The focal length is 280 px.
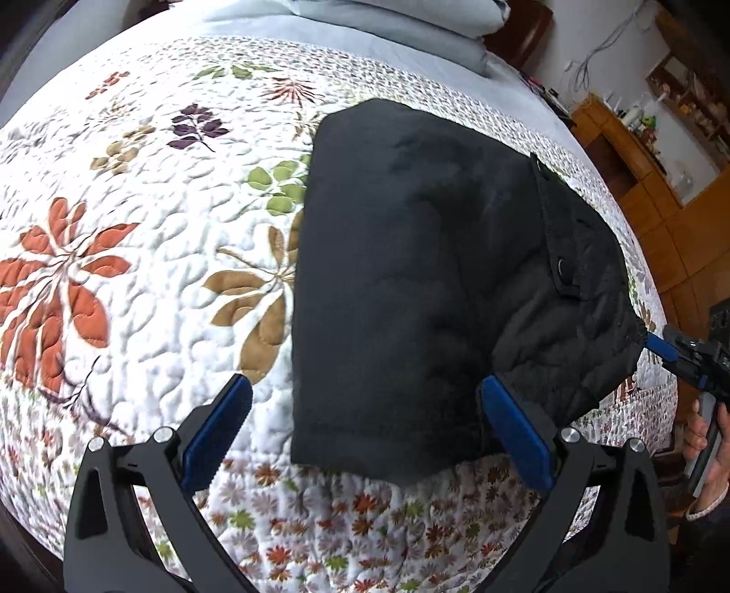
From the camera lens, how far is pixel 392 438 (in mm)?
91

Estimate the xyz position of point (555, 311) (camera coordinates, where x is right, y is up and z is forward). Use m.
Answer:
(0.120, -0.006, 0.150)

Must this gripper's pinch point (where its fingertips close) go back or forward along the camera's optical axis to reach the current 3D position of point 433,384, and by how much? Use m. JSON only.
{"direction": "back", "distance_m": 0.032}

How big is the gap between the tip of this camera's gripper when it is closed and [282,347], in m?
0.05

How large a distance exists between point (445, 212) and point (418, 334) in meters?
0.07

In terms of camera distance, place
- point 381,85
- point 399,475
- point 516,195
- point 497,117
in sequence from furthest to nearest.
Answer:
point 497,117 > point 381,85 > point 516,195 > point 399,475

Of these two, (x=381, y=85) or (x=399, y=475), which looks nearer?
(x=399, y=475)

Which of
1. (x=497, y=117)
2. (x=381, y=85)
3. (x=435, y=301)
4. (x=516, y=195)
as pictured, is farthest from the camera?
(x=497, y=117)

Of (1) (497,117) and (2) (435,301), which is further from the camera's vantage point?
(1) (497,117)

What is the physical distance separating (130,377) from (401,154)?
198mm

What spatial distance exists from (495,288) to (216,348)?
15.2cm

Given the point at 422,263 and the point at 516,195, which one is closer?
the point at 422,263

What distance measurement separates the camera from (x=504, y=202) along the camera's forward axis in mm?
153

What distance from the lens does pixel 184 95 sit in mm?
208

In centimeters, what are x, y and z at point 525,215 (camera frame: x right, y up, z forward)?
(10.5, 5.7, 15.8)

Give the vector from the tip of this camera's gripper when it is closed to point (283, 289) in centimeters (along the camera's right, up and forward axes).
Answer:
(-5.0, 4.2, 3.3)

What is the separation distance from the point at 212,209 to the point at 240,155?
6.7 centimetres

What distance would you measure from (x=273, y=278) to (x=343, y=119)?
134mm

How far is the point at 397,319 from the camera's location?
10.7 centimetres

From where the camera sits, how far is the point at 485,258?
0.14 meters

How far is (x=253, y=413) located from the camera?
0.419 feet

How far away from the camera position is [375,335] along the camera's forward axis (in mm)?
106

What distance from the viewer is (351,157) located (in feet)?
0.51

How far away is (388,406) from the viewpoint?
0.309 feet

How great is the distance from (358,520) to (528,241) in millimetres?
197

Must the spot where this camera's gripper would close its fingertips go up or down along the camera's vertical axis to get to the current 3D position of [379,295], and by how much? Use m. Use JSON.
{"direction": "up", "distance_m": 0.037}

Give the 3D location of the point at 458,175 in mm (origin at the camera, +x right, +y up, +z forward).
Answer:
(54, 74, 147)
